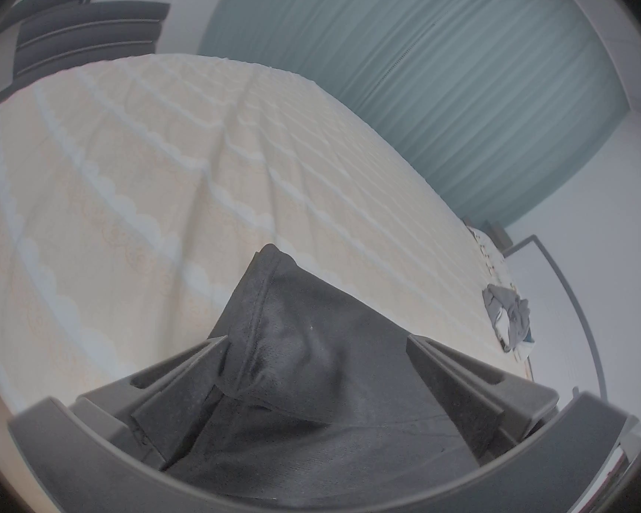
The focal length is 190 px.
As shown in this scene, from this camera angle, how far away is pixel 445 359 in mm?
65

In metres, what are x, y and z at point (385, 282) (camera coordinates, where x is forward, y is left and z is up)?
(0.242, -0.083, -0.033)

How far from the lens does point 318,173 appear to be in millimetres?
280

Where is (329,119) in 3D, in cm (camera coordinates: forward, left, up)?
(51.9, -2.9, 42.8)

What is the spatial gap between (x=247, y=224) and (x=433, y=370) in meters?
0.16

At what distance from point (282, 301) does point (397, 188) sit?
0.51 m

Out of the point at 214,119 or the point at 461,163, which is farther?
the point at 461,163

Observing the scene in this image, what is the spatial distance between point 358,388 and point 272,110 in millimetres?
450

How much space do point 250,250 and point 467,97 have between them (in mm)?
1728

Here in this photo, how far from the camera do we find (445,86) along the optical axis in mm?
904

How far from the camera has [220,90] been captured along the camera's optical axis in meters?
0.24

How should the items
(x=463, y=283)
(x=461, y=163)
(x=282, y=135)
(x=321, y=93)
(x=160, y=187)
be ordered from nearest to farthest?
(x=160, y=187) < (x=282, y=135) < (x=463, y=283) < (x=321, y=93) < (x=461, y=163)

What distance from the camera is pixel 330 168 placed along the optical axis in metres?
0.31

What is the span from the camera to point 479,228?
155.0cm

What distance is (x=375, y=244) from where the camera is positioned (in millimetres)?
274

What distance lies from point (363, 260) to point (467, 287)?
0.46 meters

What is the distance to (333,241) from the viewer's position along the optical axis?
220 millimetres

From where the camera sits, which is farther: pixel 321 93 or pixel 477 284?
pixel 321 93

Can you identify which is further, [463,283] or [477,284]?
[477,284]

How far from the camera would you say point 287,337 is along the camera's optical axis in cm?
10.8

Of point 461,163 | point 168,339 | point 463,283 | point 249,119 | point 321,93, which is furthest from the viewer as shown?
point 461,163

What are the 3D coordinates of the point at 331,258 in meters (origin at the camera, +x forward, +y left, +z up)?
(0.204, -0.011, -0.002)

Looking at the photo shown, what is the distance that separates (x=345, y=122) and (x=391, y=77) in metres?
0.89
